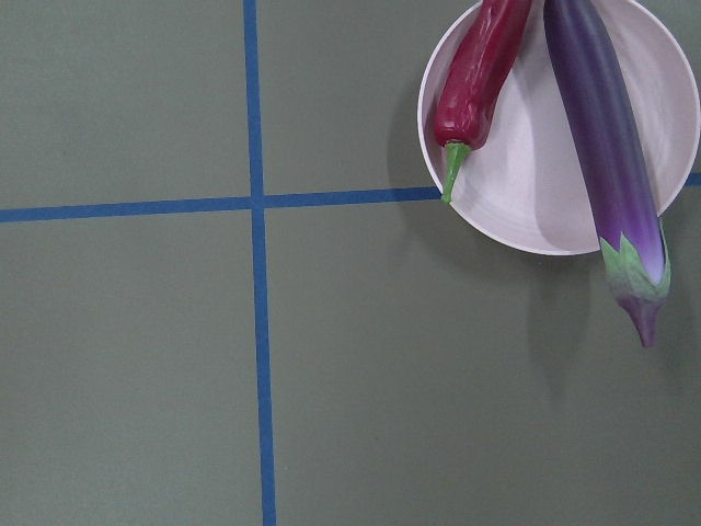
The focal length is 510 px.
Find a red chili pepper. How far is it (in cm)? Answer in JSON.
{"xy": [485, 55], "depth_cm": 34.6}
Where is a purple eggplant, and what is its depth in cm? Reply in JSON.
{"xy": [581, 48], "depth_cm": 34.6}
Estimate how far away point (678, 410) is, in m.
0.37
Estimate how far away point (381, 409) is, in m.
0.38
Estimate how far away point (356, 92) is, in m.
0.39
